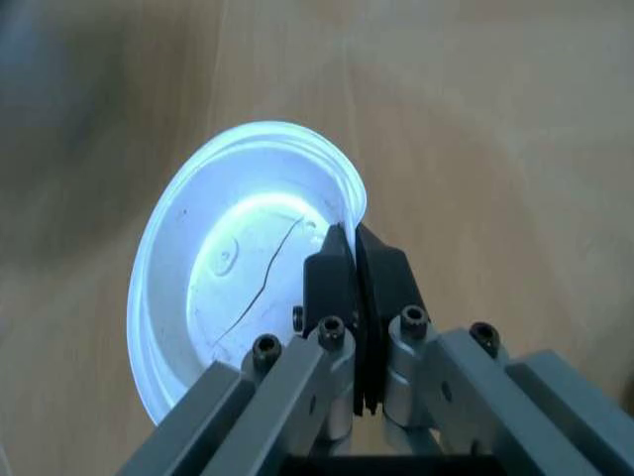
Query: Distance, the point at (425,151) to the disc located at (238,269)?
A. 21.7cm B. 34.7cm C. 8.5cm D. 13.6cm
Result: A.
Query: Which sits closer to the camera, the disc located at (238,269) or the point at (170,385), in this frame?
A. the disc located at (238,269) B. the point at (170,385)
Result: B.
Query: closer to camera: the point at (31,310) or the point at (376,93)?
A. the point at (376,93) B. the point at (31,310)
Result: B.
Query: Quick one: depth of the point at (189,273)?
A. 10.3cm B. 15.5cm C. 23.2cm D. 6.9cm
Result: B.
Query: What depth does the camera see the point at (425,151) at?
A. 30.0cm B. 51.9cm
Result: A.
